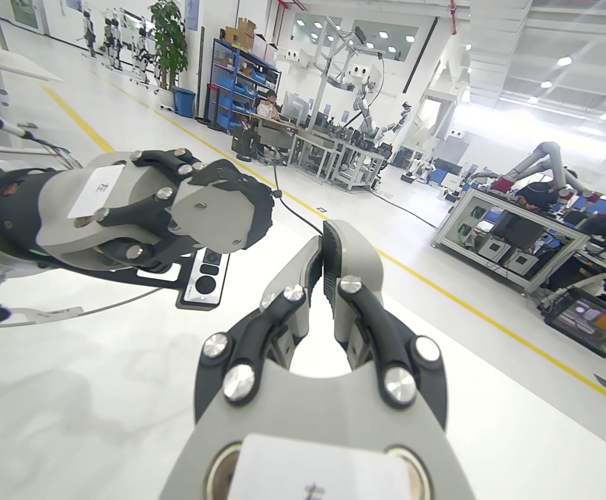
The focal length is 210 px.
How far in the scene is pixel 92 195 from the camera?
12.4 centimetres

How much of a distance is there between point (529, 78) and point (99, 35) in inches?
370.97

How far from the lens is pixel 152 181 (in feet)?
0.441

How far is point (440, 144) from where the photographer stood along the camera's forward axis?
18.853 feet

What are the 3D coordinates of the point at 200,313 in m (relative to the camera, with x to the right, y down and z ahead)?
(-0.202, 0.134, 0.354)

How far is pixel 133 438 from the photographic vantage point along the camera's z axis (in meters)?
0.214

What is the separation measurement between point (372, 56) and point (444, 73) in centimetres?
232.8

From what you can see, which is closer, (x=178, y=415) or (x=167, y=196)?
(x=167, y=196)

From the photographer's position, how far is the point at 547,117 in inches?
184.93

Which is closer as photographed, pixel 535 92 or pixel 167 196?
pixel 167 196

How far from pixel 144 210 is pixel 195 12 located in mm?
5645

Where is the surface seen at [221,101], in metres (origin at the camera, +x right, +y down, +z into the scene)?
(-2.008, -2.664, 4.240)

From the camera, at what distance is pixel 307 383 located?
58mm

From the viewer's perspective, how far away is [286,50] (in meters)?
5.495

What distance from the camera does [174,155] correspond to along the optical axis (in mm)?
141

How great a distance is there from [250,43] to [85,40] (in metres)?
3.886

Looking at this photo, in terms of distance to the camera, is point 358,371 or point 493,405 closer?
point 358,371

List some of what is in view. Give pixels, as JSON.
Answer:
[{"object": "thin black plastic zip tie", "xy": [299, 214]}]
